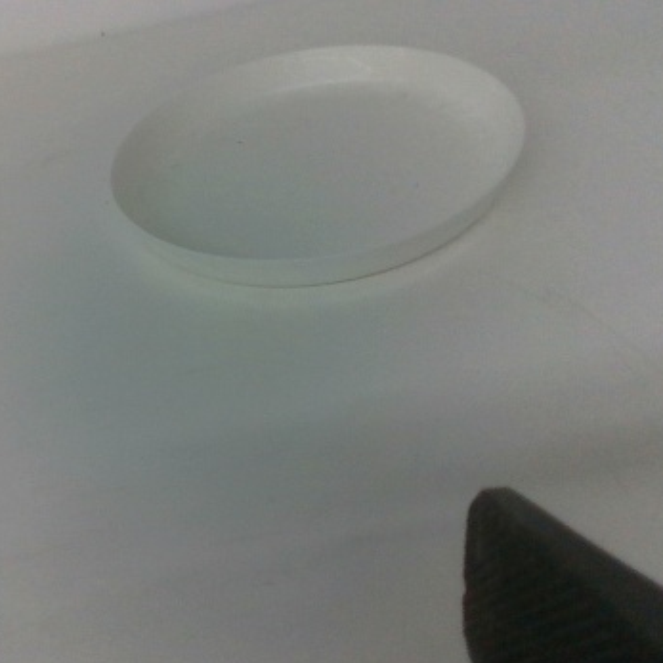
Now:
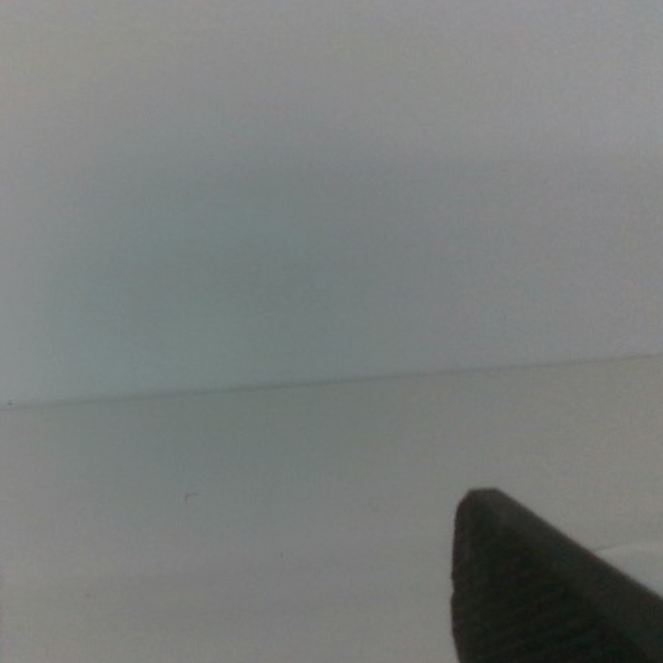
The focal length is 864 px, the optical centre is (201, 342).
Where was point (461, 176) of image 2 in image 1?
out of view
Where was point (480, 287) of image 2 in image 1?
out of view
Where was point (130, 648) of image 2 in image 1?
[262, 195]
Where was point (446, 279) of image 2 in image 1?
out of view
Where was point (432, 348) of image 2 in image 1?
out of view
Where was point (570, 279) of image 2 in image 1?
out of view
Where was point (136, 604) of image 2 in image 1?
[265, 162]
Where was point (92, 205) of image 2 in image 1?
out of view
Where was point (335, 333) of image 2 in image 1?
out of view
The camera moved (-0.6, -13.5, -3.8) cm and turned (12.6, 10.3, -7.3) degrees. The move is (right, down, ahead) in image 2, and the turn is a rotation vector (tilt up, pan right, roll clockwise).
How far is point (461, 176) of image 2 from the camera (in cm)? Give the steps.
Match in image 1: out of view, so can't triangulate
Estimated depth ≈ 62.3 cm
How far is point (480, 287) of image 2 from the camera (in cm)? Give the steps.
Match in image 1: out of view, so can't triangulate
Estimated depth ≈ 66.5 cm
